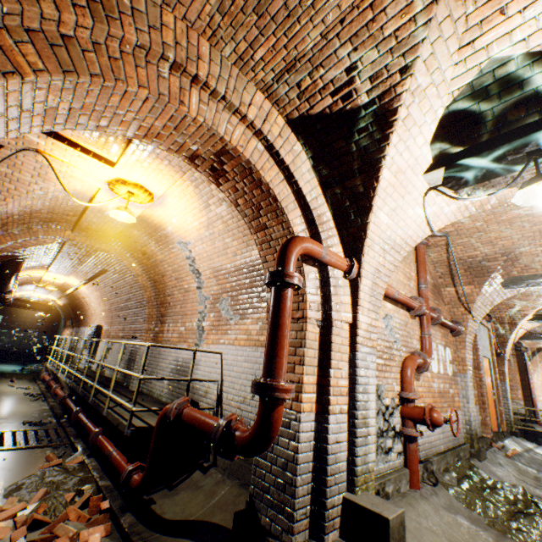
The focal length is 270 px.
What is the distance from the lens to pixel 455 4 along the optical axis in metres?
2.08

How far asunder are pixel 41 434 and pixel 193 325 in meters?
4.18

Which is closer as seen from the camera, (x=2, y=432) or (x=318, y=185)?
(x=318, y=185)

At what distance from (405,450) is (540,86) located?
15.2ft

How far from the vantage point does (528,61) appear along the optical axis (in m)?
2.28

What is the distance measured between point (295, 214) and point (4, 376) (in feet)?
59.4

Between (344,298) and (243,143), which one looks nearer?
(243,143)

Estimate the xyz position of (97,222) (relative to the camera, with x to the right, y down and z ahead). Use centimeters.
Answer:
(-397, -112, 621)

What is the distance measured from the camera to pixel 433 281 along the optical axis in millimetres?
6461

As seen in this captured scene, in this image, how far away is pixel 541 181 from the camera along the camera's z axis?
2518 millimetres

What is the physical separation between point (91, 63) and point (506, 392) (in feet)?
45.2

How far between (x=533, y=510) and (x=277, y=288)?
5.37 m

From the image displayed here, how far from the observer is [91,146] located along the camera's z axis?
3.95m

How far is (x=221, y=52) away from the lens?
2672 millimetres

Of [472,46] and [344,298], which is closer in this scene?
[472,46]

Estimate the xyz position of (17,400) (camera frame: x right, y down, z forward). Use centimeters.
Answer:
(-861, 438, 920)

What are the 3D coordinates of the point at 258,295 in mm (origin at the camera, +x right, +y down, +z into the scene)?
(-218, 429, 4812)

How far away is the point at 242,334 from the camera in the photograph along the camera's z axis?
4969 mm

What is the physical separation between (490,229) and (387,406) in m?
3.90

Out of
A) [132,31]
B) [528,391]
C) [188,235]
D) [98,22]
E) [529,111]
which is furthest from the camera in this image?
[528,391]

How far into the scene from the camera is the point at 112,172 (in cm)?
434

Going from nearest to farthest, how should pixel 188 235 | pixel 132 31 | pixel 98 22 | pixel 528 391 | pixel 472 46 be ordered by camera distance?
pixel 98 22, pixel 132 31, pixel 472 46, pixel 188 235, pixel 528 391

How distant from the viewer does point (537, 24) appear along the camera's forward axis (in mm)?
2088
